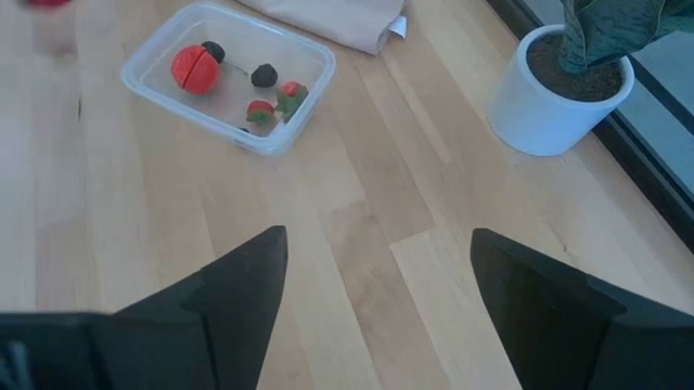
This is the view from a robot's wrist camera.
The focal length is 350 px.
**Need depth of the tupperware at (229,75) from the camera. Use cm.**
37.5 centimetres

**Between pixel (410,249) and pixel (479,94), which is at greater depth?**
pixel (479,94)

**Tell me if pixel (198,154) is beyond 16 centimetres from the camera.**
yes

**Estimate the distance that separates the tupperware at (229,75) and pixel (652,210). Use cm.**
43.3 centimetres

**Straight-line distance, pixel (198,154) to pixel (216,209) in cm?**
6.2 centimetres

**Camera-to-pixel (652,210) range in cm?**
32.5 centimetres

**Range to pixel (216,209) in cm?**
31.5 centimetres

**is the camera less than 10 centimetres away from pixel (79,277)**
no

